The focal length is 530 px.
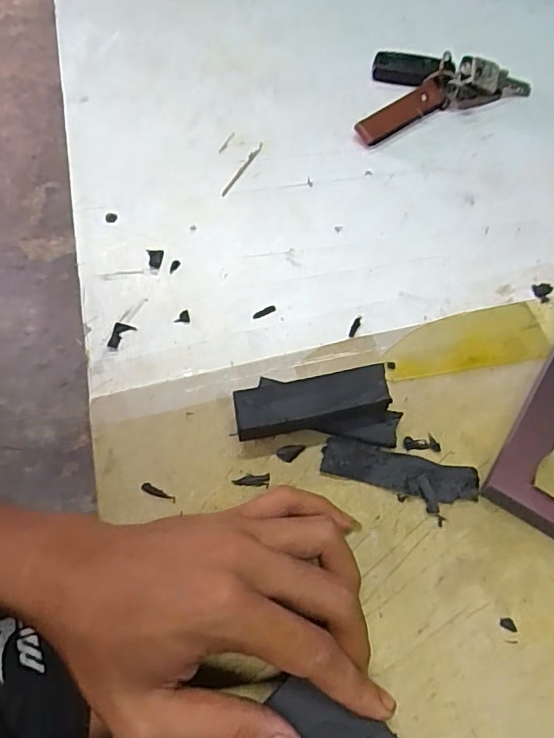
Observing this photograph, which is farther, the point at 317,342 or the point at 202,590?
the point at 317,342

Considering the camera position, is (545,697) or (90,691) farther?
(545,697)

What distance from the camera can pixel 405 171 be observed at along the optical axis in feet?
1.326

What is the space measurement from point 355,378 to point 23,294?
116.6 cm

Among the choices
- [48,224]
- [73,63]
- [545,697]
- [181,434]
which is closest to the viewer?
[545,697]

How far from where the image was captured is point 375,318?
343 mm

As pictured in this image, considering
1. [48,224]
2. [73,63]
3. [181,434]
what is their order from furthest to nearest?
[48,224], [73,63], [181,434]

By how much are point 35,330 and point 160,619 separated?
3.646 ft

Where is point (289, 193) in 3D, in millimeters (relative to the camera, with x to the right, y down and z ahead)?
(9, -131, 398)

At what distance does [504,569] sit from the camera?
0.878 ft

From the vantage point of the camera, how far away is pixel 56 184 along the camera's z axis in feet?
4.578

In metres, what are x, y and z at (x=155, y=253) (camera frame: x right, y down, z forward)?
(-0.085, -0.081, 0.373)

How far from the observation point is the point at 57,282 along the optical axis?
126.0cm

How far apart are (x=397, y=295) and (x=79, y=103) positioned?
324mm

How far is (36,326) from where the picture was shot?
1.192m

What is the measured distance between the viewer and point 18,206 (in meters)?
1.376

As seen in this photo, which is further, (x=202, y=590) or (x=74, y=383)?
(x=74, y=383)

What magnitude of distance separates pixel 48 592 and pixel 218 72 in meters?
0.434

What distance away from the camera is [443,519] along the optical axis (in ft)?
0.914

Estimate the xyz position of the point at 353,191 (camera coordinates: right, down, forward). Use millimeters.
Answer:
(56, -132, 395)

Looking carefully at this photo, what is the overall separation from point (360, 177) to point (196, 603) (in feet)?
1.054

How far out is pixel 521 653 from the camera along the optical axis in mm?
249

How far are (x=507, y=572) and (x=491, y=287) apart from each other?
18.0cm
